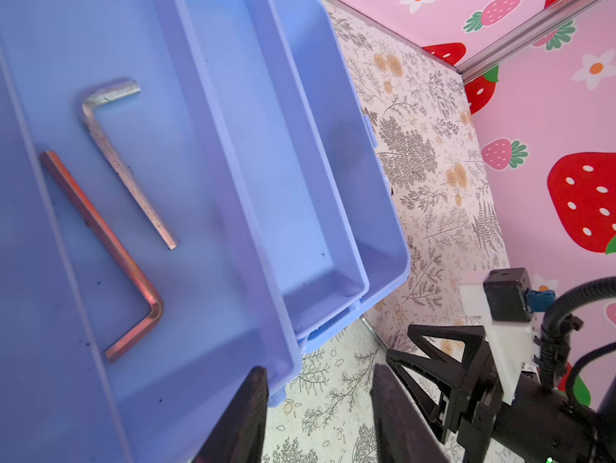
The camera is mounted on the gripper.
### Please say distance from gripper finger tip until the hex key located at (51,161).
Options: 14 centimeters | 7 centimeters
14 centimeters

